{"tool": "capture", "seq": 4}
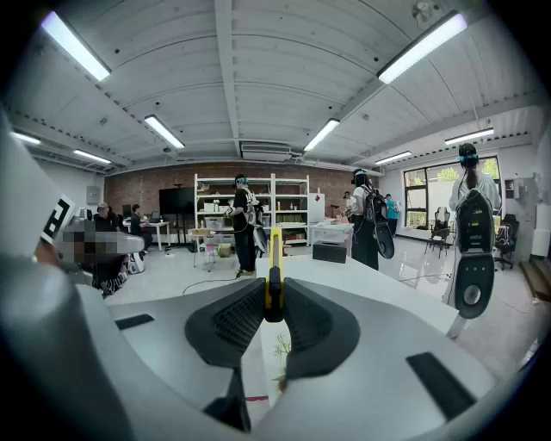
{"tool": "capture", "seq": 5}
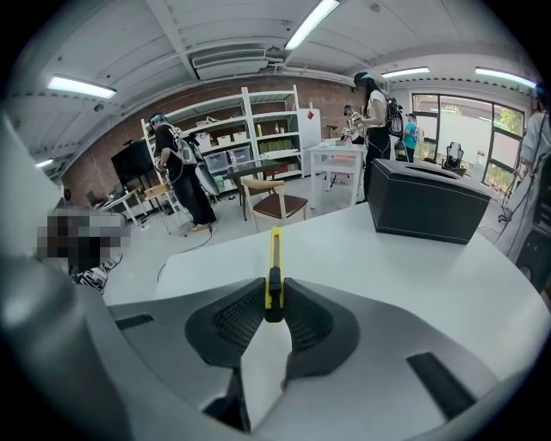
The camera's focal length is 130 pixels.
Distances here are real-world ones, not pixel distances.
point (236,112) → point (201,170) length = 205 cm
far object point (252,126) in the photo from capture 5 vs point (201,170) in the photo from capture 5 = point (252,126) in the photo from capture 5
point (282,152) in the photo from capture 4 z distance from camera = 323 cm
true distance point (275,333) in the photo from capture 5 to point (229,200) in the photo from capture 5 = 249 cm
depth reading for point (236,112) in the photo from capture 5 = 232 cm
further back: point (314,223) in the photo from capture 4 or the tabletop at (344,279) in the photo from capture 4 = point (314,223) in the photo from capture 4
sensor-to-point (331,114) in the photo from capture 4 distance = 202 cm
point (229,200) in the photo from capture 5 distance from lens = 237 cm
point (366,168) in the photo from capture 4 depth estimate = 443 cm
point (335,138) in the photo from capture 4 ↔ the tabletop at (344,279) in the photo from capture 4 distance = 348 cm
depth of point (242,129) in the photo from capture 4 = 254 cm
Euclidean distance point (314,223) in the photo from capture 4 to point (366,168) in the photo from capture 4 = 336 cm
